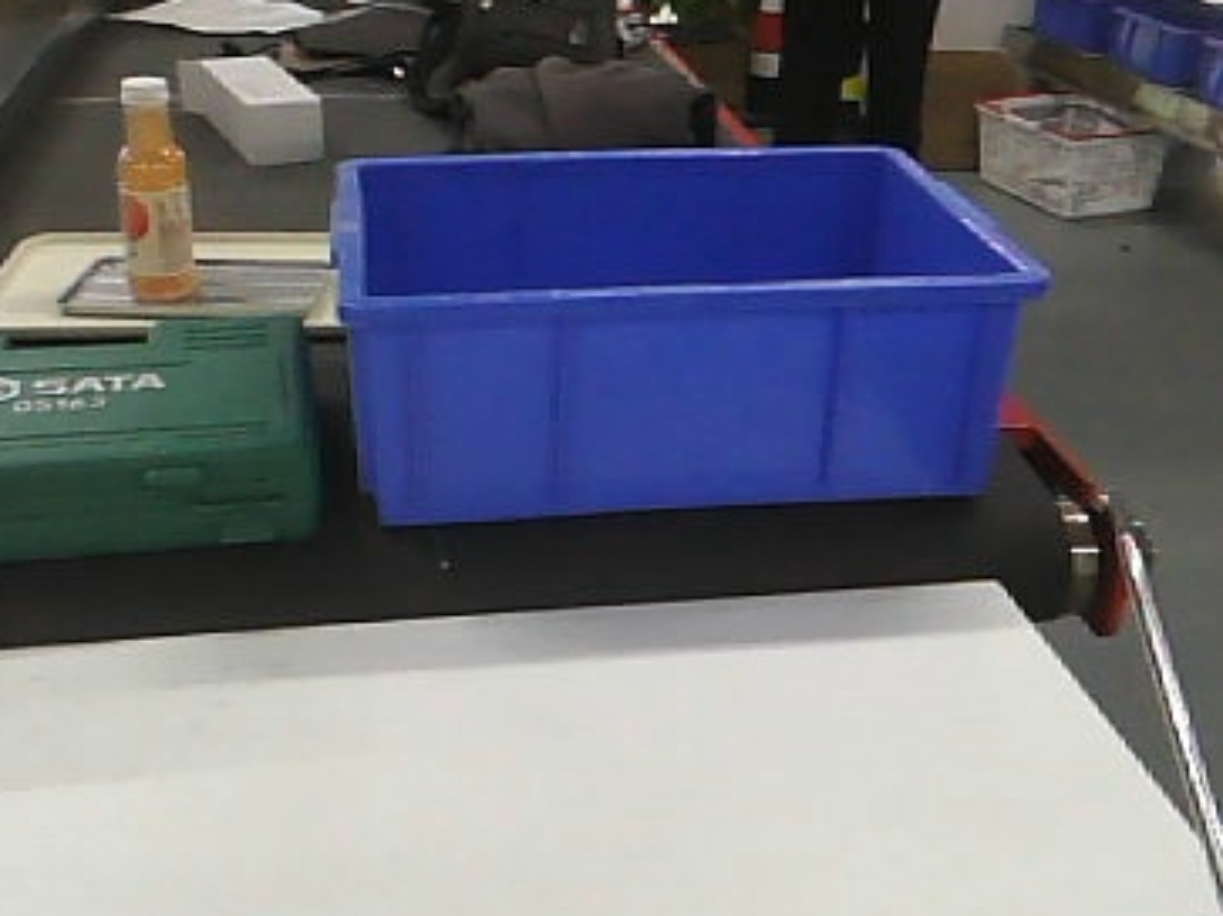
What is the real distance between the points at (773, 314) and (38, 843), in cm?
56.2
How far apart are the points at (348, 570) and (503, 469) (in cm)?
12.6
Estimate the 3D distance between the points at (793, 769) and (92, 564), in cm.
48.5
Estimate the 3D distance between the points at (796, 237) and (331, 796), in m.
0.703
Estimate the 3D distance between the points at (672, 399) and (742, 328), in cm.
6.9
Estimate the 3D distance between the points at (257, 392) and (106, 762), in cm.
31.8
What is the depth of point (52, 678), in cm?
106.4
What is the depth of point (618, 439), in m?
1.138
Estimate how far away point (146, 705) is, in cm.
103.4
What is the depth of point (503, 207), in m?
1.384
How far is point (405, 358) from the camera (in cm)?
108.8
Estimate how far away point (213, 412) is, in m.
1.158
